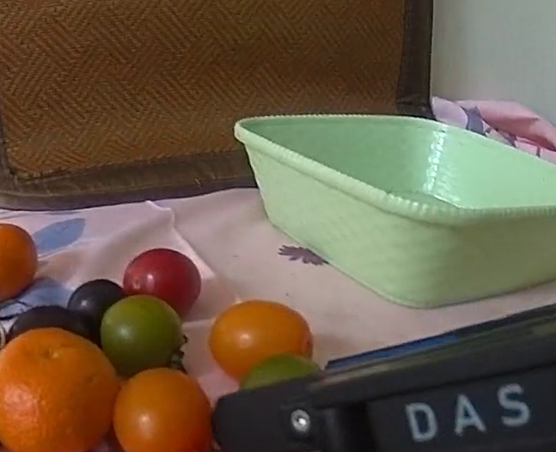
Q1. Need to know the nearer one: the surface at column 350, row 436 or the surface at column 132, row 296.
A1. It's the surface at column 350, row 436.

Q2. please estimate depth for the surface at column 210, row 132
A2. It's 471 mm away.

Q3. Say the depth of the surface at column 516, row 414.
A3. About 90 mm.

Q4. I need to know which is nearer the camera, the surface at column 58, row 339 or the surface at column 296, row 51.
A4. It looks like the surface at column 58, row 339 is nearer.

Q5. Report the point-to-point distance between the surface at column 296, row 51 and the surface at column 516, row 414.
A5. I get 429 mm.

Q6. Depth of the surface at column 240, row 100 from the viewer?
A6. 483 mm, roughly.

